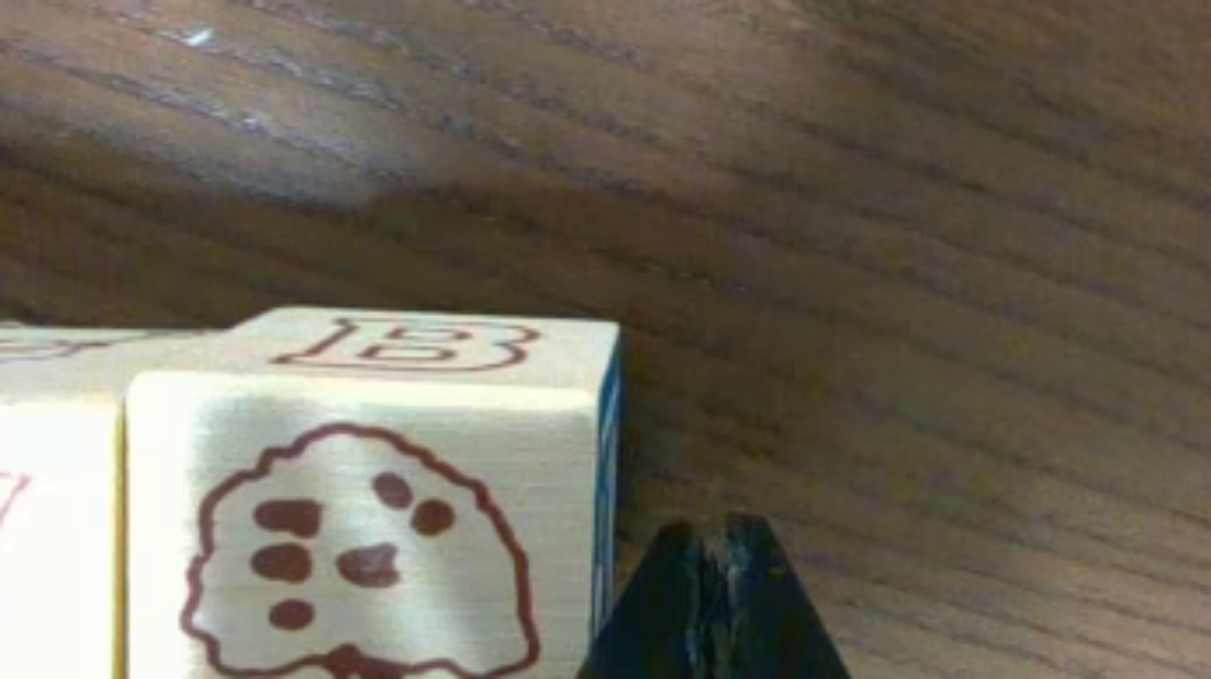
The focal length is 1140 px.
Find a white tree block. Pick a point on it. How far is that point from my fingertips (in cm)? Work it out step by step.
Where the fingertips would meet: at (683, 615), depth ≈ 9.5 cm
White tree block: at (372, 449), depth ≈ 7.8 cm
Ahead = object depth - fingertip depth = 7.8 - 9.5 = -1.7 cm
Right of the fingertips ≈ -2.1 cm
Down from the fingertips ≈ -1.7 cm
Straight-line distance = √(ahead² + right² + down²) = √((-1.7)² + (-2.1)² + (-1.7)²) = 3.2 cm
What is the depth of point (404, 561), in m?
0.078
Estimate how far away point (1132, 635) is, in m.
0.112
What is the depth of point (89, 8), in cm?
9.8
